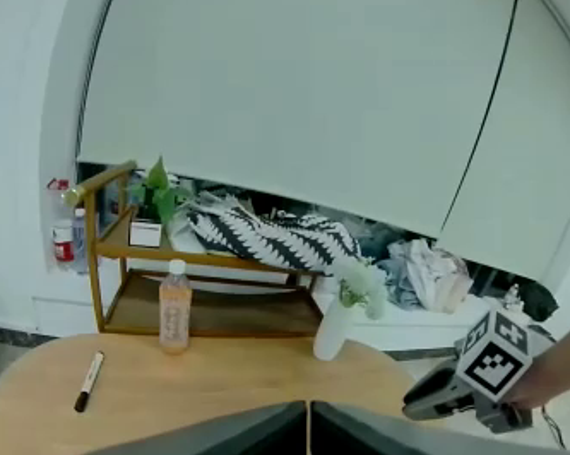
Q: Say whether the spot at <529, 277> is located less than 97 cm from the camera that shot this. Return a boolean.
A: False
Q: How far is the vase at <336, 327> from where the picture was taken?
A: 59.3 cm
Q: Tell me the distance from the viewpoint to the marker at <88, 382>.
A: 37.7 cm
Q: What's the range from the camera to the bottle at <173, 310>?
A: 48.7 cm
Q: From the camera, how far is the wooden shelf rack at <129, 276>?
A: 78.0 cm
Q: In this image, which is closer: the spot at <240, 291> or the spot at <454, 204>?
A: The spot at <240, 291>
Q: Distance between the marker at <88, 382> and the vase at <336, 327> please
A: 55.4 cm
